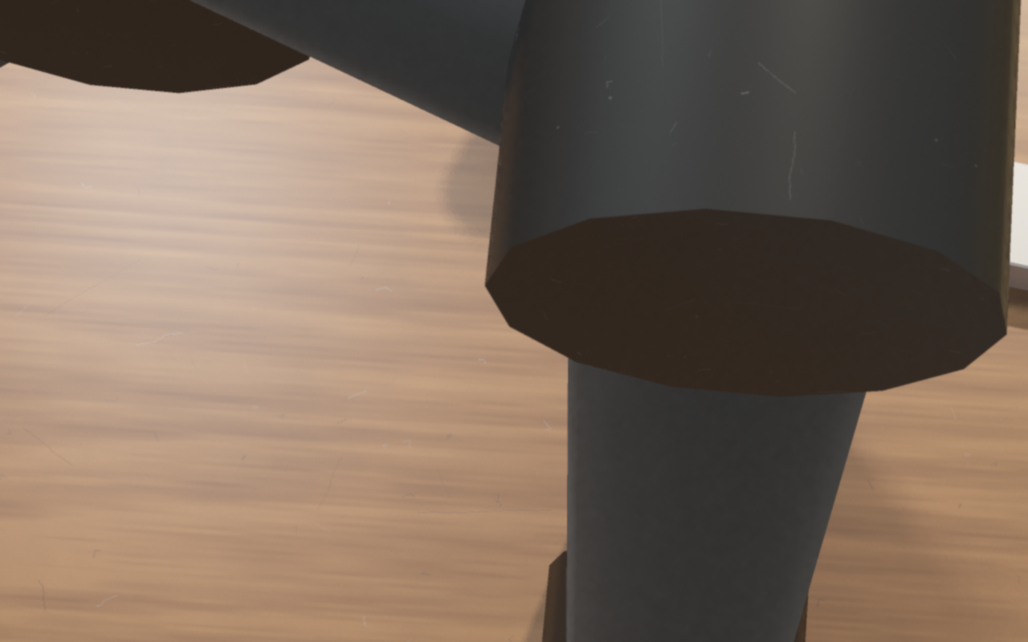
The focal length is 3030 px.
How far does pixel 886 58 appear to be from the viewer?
444 mm

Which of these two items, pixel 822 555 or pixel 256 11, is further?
pixel 822 555

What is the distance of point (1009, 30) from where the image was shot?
466 millimetres

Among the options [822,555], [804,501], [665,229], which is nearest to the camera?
[665,229]

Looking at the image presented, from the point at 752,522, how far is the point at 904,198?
0.20 metres

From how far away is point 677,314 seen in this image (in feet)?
1.55

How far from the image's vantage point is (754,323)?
1.555 feet

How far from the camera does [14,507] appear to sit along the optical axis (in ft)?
3.46

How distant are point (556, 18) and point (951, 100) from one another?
0.201 feet

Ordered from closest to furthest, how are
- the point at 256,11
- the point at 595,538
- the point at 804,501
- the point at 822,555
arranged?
the point at 256,11 → the point at 804,501 → the point at 595,538 → the point at 822,555

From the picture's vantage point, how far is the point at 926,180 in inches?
17.38

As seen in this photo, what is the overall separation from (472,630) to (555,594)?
0.12 meters

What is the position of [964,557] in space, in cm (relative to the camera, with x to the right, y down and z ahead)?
(15.6, 8.2, 104.9)

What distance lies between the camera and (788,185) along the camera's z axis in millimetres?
434

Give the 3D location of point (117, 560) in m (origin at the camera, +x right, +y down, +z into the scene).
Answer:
(-0.137, 0.083, 1.048)

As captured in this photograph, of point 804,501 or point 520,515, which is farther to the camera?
point 520,515

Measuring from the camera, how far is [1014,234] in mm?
1067

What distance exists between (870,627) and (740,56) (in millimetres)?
623

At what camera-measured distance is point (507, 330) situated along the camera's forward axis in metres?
1.08

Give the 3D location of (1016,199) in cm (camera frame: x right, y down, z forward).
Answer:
(17.7, -4.3, 107.1)

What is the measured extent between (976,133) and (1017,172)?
2.073 feet

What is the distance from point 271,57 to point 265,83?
522 mm
